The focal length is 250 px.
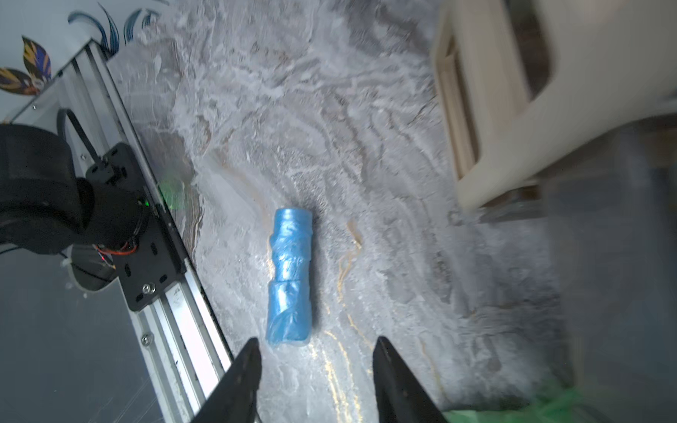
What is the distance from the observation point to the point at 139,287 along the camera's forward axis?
266 millimetres

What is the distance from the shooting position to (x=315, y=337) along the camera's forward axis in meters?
0.239

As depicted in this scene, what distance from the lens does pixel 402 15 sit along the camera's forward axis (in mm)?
282

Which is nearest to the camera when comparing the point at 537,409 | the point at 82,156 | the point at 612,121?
the point at 612,121

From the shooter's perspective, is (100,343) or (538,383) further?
(100,343)

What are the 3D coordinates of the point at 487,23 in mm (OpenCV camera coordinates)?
(92, -108, 163)

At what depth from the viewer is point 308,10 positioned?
30.5 cm

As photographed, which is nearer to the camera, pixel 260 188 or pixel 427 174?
pixel 427 174

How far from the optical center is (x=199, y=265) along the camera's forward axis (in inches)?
10.73

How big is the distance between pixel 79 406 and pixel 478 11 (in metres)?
0.503

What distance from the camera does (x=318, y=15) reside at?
0.989ft

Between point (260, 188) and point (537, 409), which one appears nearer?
point (537, 409)

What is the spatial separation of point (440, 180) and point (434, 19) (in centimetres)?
16.5

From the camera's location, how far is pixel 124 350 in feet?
0.867

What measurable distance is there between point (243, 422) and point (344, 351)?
17.3 cm

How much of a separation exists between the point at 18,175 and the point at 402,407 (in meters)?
0.270

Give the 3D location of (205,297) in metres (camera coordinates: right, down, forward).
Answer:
(-0.145, 0.088, 0.266)

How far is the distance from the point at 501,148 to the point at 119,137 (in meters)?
0.431

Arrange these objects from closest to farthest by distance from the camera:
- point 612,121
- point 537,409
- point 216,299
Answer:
point 612,121 → point 537,409 → point 216,299

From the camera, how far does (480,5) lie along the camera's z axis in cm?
16.7

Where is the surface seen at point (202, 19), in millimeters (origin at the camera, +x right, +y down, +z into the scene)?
(-191, -252, 338)

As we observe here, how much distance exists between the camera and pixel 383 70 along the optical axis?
0.900 feet

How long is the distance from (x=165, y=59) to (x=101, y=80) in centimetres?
11.5
